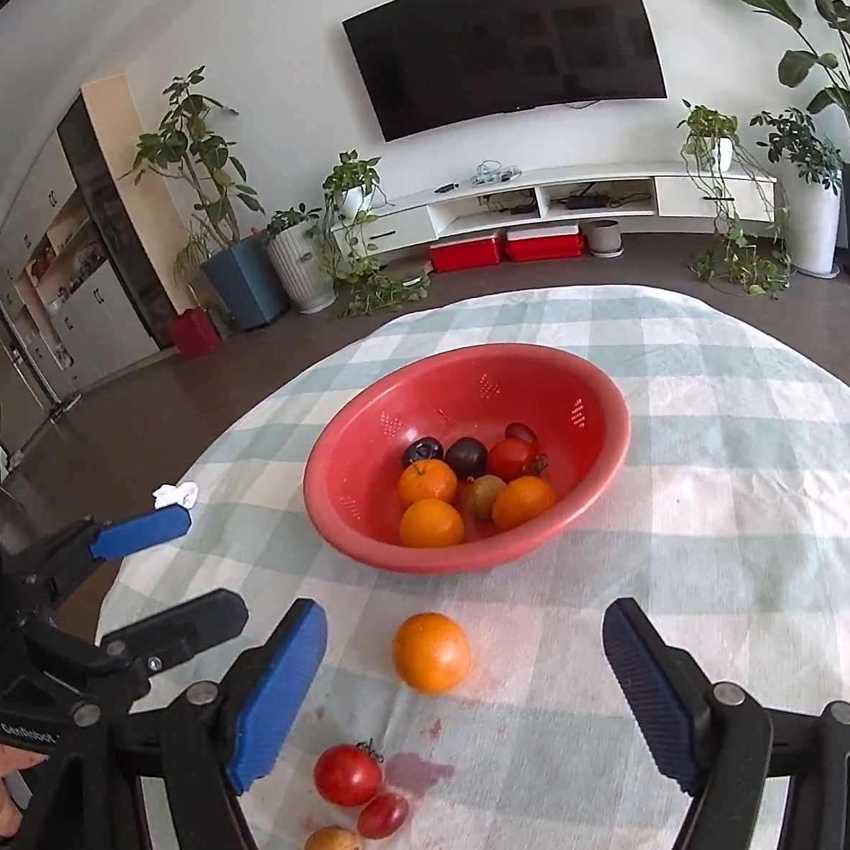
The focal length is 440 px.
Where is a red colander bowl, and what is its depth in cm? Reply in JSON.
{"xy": [467, 391], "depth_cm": 33.1}
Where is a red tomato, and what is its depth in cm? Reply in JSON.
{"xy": [346, 774], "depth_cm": 16.2}
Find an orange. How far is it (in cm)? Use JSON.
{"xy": [431, 647], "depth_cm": 19.2}
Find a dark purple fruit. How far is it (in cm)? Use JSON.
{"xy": [467, 453], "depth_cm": 29.2}
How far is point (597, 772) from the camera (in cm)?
16.0
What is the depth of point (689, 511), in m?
0.24
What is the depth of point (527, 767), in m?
0.17
